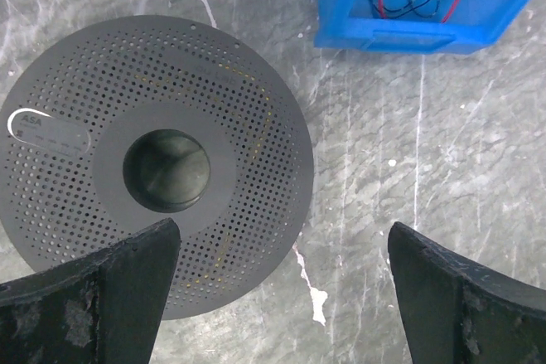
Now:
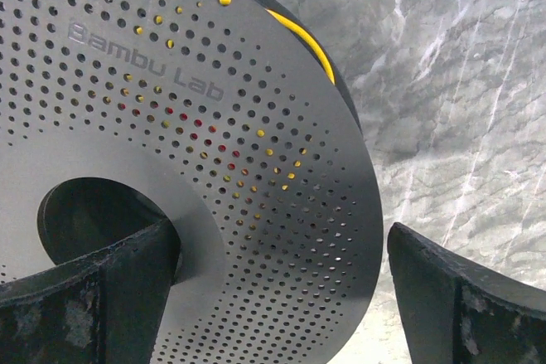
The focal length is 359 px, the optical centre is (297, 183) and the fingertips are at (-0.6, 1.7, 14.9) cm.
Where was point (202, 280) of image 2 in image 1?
[221, 188]
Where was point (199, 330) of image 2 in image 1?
[219, 226]
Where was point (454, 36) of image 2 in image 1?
[322, 83]
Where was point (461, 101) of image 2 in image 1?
[332, 114]
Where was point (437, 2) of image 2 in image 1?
[312, 69]
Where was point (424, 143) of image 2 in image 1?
[320, 137]
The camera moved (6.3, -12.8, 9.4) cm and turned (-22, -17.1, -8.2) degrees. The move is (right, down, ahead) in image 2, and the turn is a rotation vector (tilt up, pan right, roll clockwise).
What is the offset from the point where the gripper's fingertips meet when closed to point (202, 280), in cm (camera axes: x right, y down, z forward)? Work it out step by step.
In image 1: (221, 188)
Lens distortion: small
Corrected for the turn = (221, 188) rotated by (22, 17.1, 8.2) degrees = (339, 40)
Shift in y = 40 - 280 = -240 px
Pixels from centre = 40 - 183 = -143 px
Depth = (focal length × move down - pixels from centre × move ahead) / shift = (359 × (-12.8) - (-143) × 9.4) / (-240) = (-4595.2 - (-1344.2)) / (-240) = -3251 / (-240) = 13.5 cm
Right of the camera = (x - centre x) × depth / focal length = (202 - 297) × 13.5 / 359 = -3.6 cm
Down from the camera = (y - centre y) × depth / focal length = (280 - 183) × 13.5 / 359 = 3.6 cm
From the fingertips = (right, down, depth) - fingertips = (-3.6, 3.6, 13.5) - (-0.6, 1.7, 14.9) = (-3.0, 1.9, -1.4) cm
Is that point where the fingertips would close? maybe
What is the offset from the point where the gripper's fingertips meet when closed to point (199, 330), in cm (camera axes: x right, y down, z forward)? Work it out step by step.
In image 1: (219, 226)
Lens distortion: small
Corrected for the turn = (219, 226) rotated by (22, 17.1, 8.2) degrees = (332, 82)
Shift in y = 82 - 330 = -248 px
Pixels from centre = 82 - 183 = -101 px
Depth = (focal length × move down - pixels from centre × move ahead) / shift = (359 × (-12.8) - (-101) × 9.4) / (-248) = (-4595.2 - (-949.4)) / (-248) = -3645.8 / (-248) = 14.7 cm
Right of the camera = (x - centre x) × depth / focal length = (199 - 297) × 14.7 / 359 = -4.0 cm
Down from the camera = (y - centre y) × depth / focal length = (330 - 183) × 14.7 / 359 = 6.0 cm
From the fingertips = (right, down, depth) - fingertips = (-4.0, 6.0, 14.7) - (-0.6, 1.7, 14.9) = (-3.4, 4.3, -0.2) cm
Is that point where the fingertips would close? no
